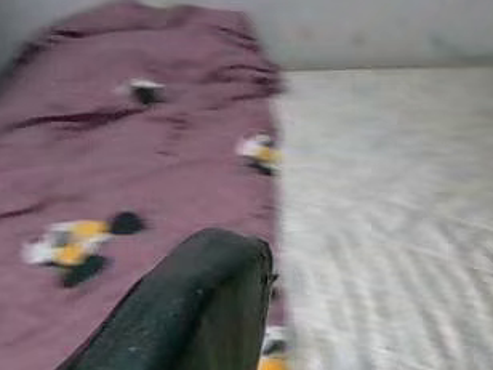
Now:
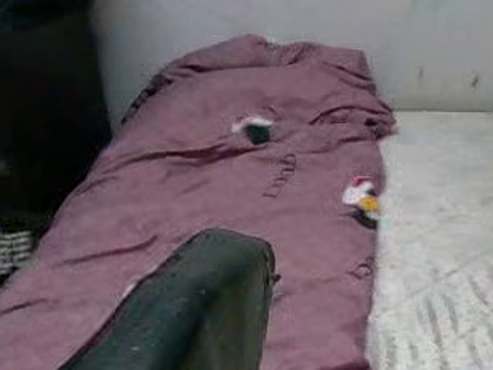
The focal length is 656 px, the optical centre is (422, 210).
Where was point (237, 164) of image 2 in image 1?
[128, 124]
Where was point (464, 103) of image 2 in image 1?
[350, 60]
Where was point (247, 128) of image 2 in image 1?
[134, 91]
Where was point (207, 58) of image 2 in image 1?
[82, 24]
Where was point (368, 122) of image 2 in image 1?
[257, 80]
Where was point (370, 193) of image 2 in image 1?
[266, 145]
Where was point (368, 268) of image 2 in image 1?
[270, 209]
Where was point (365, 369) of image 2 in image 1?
[277, 294]
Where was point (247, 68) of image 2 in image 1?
[126, 31]
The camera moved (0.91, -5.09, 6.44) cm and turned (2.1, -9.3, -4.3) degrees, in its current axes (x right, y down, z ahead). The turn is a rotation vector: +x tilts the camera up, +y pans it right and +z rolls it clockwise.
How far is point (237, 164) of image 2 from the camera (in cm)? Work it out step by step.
In image 1: (128, 124)
Lens distortion: small
Without the rotation = (128, 124) rotated by (-2.1, 9.3, 4.3) degrees = (255, 136)
Parallax in y = 136 − 164 = -28 px
Pixels from centre = 136 − 210 = -74 px
Depth = (focal length × move down − pixels from centre × move ahead) ÷ parallax = (656 × (-5.09) − (-74) × 6.44) ÷ (-28) = (-3339.04 − (-476.56)) ÷ (-28) = -2862.48 ÷ (-28) = 102.2 cm
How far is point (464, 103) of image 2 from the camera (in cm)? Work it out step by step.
In image 1: (350, 60)
Lens distortion: small
Without the rotation = (350, 60) rotated by (-2.1, 9.3, 4.3) degrees = (467, 85)
Parallax in y = 85 − 103 = -18 px
Pixels from centre = 85 − 210 = -125 px
Depth = (focal length × move down − pixels from centre × move ahead) ÷ parallax = (656 × (-5.09) − (-125) × 6.44) ÷ (-18) = (-3339.04 − (-805)) ÷ (-18) = -2534.04 ÷ (-18) = 140.8 cm
